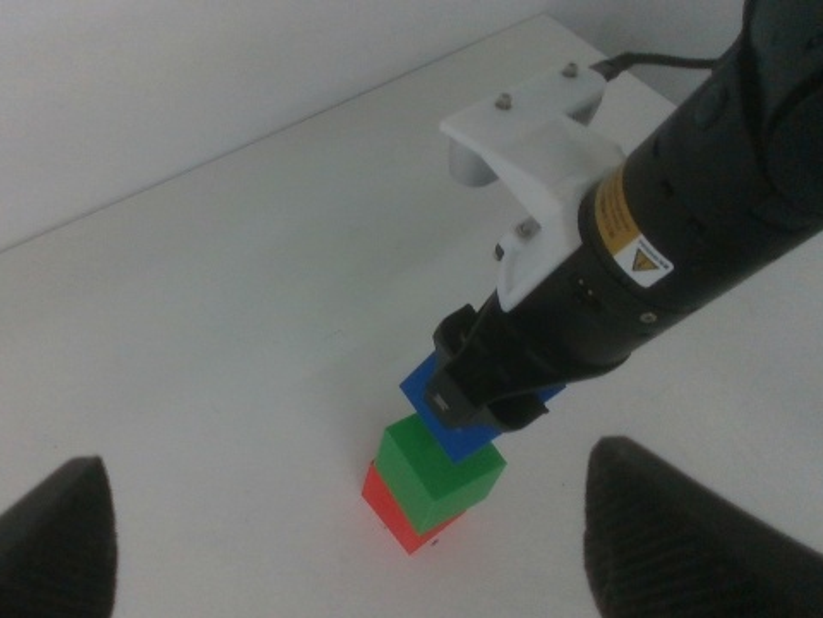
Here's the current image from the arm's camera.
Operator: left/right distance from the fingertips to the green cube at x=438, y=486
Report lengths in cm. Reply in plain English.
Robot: Looks like 5.4 centimetres right.
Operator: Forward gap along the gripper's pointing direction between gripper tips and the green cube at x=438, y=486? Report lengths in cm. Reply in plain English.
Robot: 24.9 centimetres from the fingertips.
